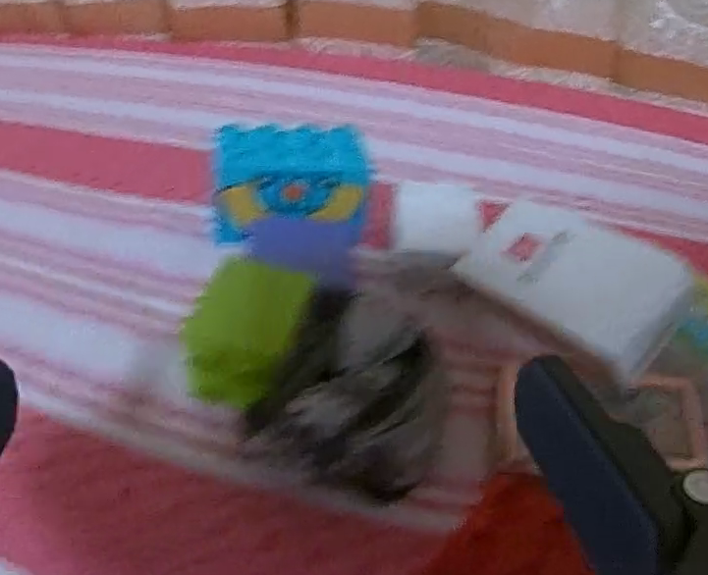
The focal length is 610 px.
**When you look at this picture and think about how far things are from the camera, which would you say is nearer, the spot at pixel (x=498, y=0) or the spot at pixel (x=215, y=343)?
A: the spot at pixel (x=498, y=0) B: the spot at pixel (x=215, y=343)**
B

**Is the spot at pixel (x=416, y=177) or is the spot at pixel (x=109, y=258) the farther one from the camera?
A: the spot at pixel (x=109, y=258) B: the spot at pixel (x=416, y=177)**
B

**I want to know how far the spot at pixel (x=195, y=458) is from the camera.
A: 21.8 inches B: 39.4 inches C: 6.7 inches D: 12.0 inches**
C

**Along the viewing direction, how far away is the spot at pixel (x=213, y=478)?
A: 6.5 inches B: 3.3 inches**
A

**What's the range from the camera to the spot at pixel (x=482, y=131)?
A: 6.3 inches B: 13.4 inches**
B

